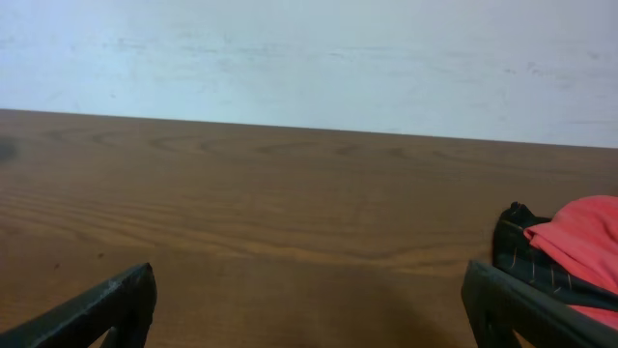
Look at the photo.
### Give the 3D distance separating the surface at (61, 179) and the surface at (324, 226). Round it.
38 centimetres.

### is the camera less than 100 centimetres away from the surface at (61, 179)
Yes.

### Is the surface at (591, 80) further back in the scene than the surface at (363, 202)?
Yes.

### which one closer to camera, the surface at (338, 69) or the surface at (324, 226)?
The surface at (324, 226).

